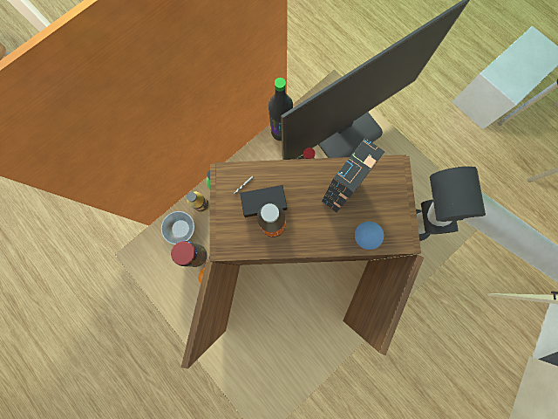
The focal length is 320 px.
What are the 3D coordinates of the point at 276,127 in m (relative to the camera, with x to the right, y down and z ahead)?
(-0.007, -0.269, 1.035)

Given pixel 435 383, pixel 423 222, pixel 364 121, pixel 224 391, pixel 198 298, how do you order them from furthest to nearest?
1. pixel 435 383
2. pixel 364 121
3. pixel 224 391
4. pixel 423 222
5. pixel 198 298

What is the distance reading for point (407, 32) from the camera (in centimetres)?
207.3

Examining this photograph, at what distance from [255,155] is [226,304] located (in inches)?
20.33

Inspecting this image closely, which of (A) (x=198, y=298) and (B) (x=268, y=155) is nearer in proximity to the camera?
(A) (x=198, y=298)

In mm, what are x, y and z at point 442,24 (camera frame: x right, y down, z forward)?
(409, -461, 792)

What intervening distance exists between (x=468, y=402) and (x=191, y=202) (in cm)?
175.5

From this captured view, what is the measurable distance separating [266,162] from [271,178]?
0.038 metres

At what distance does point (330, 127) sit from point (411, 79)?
0.346 metres

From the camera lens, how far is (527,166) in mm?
1883

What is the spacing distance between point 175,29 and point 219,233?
0.625m

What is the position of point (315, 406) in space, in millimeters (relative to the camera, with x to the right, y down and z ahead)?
(190, 1030, 1660)

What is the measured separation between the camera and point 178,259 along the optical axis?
92.0 centimetres

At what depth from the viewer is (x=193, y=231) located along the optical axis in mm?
1051

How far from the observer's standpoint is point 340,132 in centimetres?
111.8

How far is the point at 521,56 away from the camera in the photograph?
1.696 m

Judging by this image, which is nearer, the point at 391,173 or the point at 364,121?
the point at 391,173

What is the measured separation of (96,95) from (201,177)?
0.930 m

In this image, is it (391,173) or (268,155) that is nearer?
(391,173)

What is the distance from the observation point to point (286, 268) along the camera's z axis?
3.457 ft

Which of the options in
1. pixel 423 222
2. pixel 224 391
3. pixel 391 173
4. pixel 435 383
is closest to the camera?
pixel 391 173

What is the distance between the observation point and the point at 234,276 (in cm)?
98.9

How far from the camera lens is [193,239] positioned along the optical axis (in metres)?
1.079
